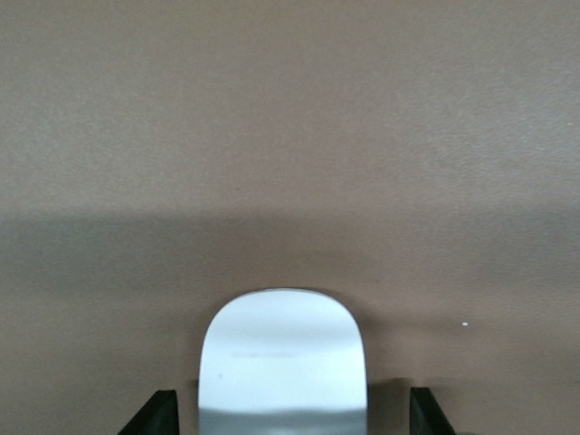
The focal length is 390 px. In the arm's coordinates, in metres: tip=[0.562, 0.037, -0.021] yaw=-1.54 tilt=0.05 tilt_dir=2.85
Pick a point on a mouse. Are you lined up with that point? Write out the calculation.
Mouse: at (284, 395)
Going straight down, the gripper lands at: (295, 396)
Error right in the picture ~ -0.002 m
Error up in the picture ~ 0.016 m
Picture right, in the arm's axes = (cos(yaw), sin(yaw)) = (cos(-1.54), sin(-1.54)) = (0.031, -1.000)
Picture up, in the arm's axes = (-sin(yaw), cos(yaw)) = (1.000, 0.031)
Move = error right * picture right + error up * picture up = -0.002 * (0.031, -1.000) + 0.016 * (1.000, 0.031) = (0.016, 0.002) m
Target = tip + move = (0.562, 0.037) + (0.016, 0.002) = (0.578, 0.039) m
Length of the move = sqrt(0.016**2 + 0.002**2) = 0.016 m
Lined up (within 0.02 m)? 0.016 < 0.02, so yes
